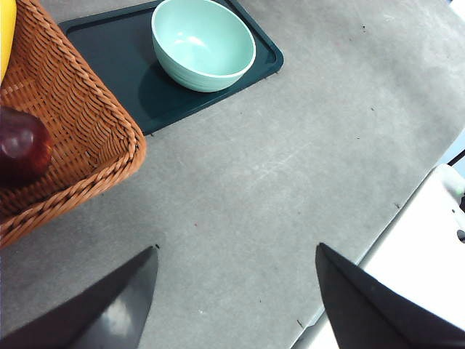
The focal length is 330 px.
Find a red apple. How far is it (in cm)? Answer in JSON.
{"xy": [25, 137], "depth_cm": 24.5}
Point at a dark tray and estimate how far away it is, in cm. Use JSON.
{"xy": [113, 40], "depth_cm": 39.5}
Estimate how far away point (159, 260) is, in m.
0.307
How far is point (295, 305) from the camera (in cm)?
33.6
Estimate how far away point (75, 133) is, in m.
0.317
